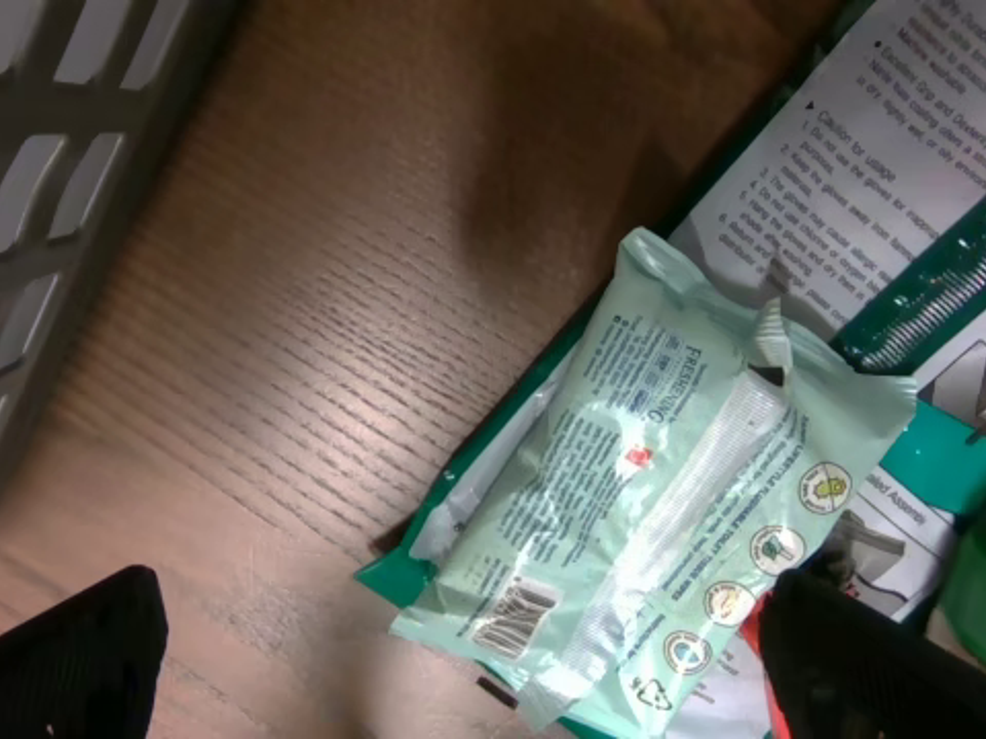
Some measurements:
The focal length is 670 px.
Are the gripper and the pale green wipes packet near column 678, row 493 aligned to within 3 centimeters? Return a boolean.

False

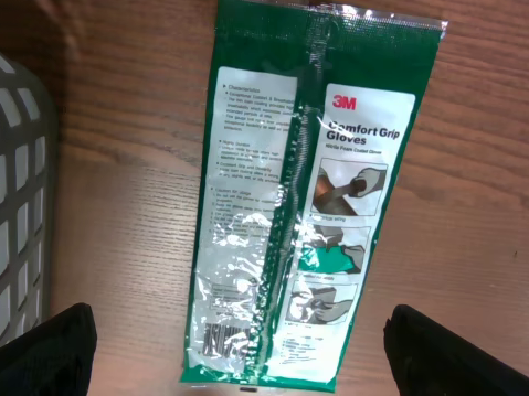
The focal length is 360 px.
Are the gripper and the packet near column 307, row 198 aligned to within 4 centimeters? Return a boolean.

False

